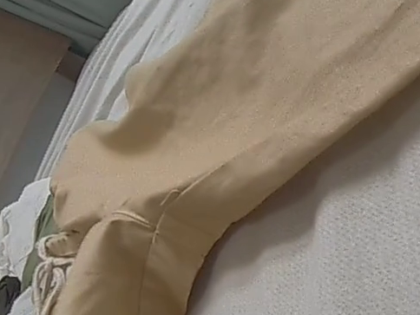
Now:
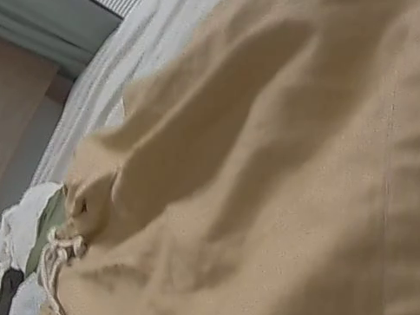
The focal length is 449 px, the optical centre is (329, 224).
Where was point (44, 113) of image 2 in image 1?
[55, 91]
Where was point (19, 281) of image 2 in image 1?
[15, 292]
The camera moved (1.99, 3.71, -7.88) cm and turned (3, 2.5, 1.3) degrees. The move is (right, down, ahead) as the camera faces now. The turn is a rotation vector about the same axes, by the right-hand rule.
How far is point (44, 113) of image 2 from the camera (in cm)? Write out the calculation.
Match in image 1: (55, 91)
Lens distortion: too large to triangulate
Depth: about 120.1 cm
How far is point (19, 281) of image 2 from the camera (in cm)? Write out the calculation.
Match in image 1: (15, 292)
Lens distortion: too large to triangulate
Depth: about 54.1 cm
